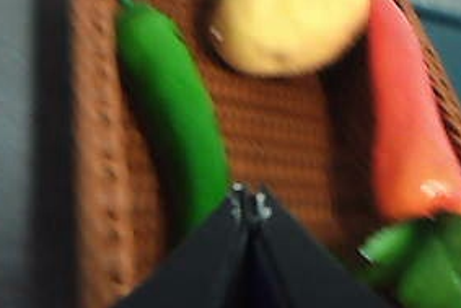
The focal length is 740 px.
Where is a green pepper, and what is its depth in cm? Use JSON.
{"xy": [163, 79], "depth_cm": 30.3}
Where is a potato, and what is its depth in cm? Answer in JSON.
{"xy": [290, 13], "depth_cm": 34.5}
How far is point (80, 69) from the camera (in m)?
0.253
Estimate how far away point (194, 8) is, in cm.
39.6
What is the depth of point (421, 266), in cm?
29.8
